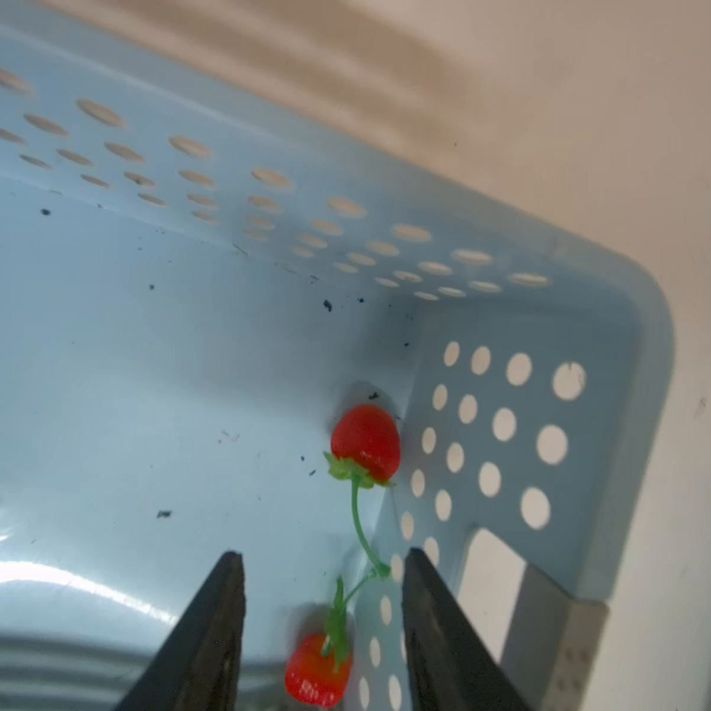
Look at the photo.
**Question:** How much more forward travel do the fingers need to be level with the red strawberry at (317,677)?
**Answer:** Around 0.8 inches

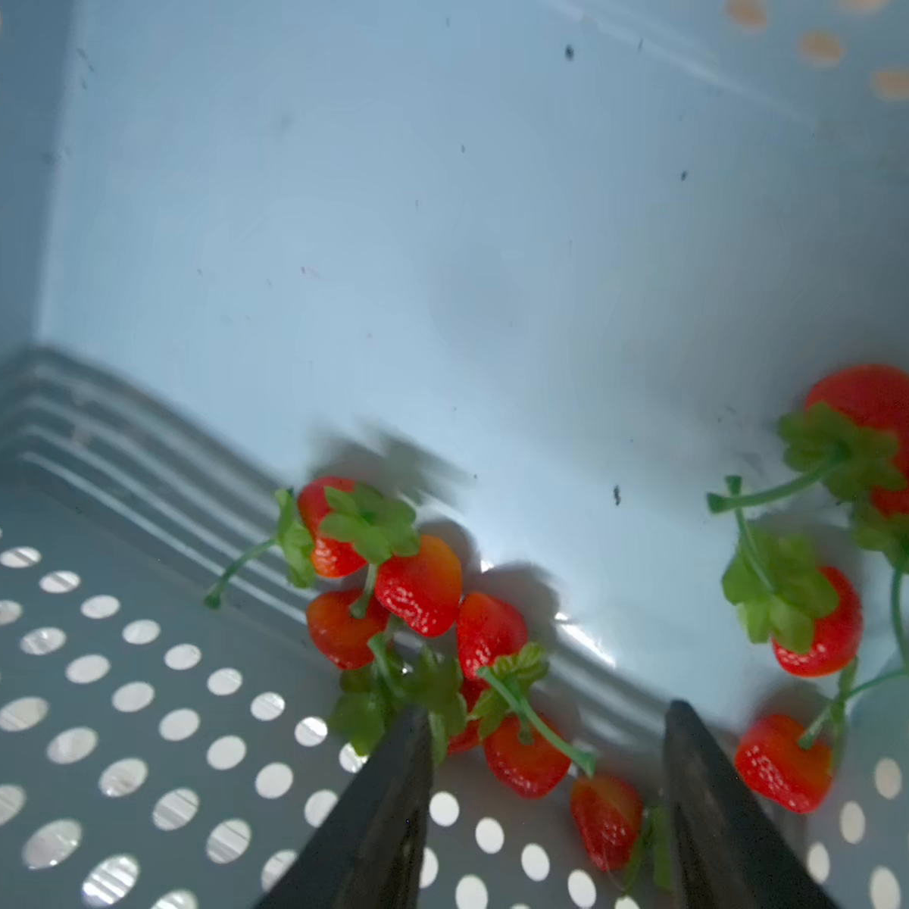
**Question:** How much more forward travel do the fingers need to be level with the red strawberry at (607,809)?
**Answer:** Around 1.0 inches

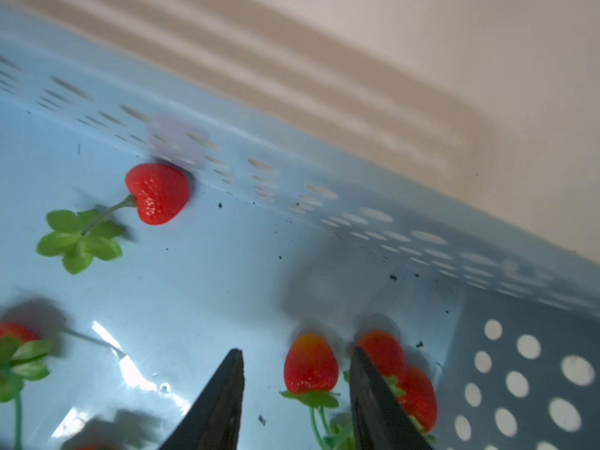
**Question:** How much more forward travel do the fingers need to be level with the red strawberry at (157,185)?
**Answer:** Around 1.5 inches

